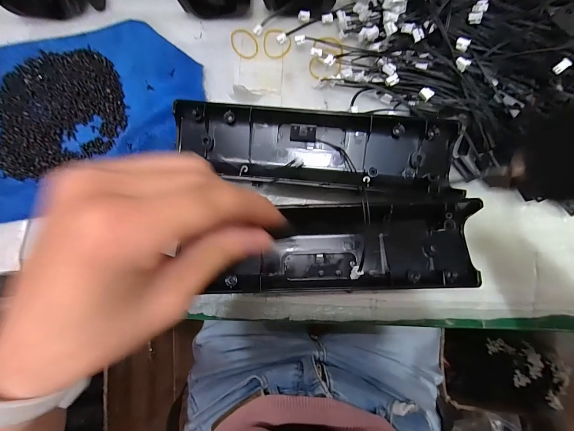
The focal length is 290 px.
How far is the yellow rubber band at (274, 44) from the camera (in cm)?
28.7
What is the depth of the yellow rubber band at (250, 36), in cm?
29.0
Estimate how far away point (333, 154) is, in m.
0.241
